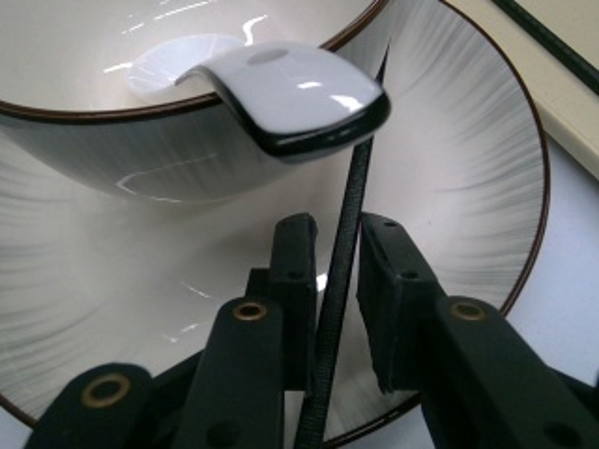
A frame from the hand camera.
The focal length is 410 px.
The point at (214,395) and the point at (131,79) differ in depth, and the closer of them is the point at (214,395).
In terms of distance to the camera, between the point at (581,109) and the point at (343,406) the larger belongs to the point at (581,109).
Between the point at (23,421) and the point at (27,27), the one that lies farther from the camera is the point at (27,27).
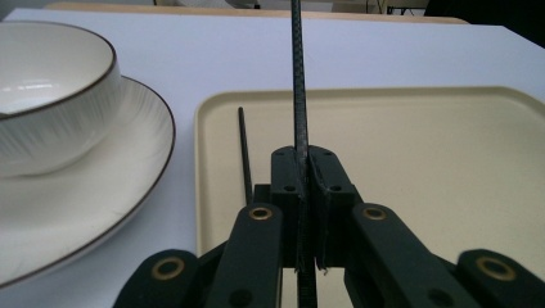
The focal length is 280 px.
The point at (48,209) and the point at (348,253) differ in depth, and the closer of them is the point at (348,253).
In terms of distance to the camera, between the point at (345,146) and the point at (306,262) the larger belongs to the point at (345,146).
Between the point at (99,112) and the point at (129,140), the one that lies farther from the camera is the point at (129,140).
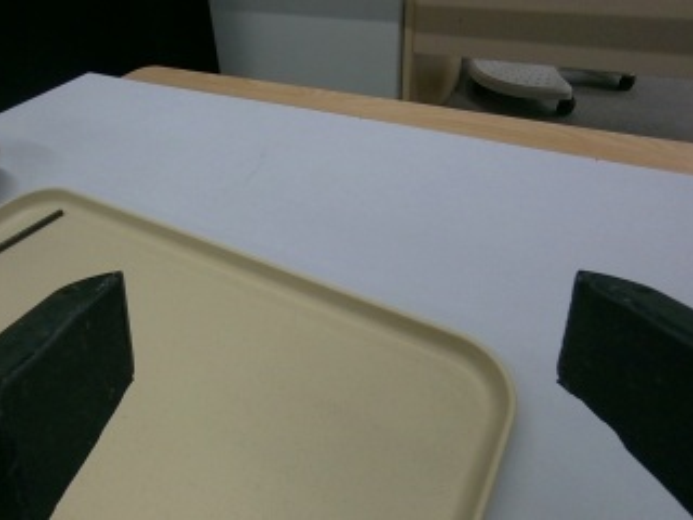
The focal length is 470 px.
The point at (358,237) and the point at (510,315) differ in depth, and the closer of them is the point at (510,315).
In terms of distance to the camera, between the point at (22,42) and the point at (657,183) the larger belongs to the point at (22,42).
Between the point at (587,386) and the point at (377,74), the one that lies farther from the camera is the point at (377,74).
